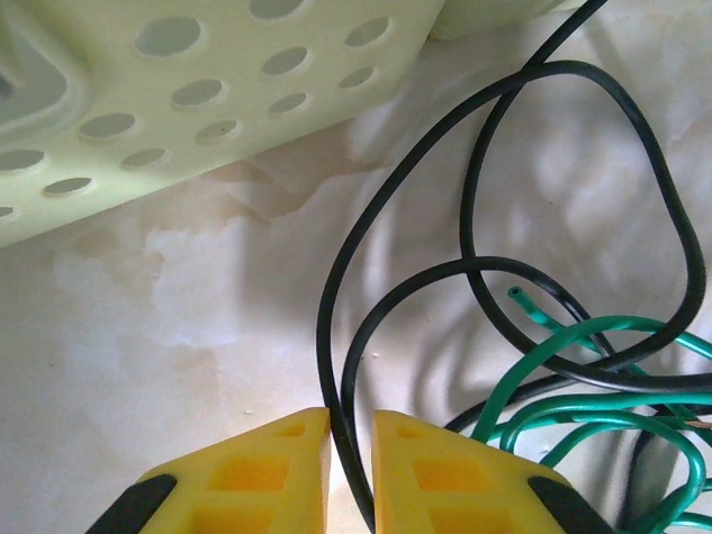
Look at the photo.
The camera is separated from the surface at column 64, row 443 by 98 mm.
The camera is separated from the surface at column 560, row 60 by 123 mm.
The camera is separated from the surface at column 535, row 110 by 120 mm.
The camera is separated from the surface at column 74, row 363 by 100 mm.
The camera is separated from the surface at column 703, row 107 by 126 mm.
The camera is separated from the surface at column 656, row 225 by 120 mm.
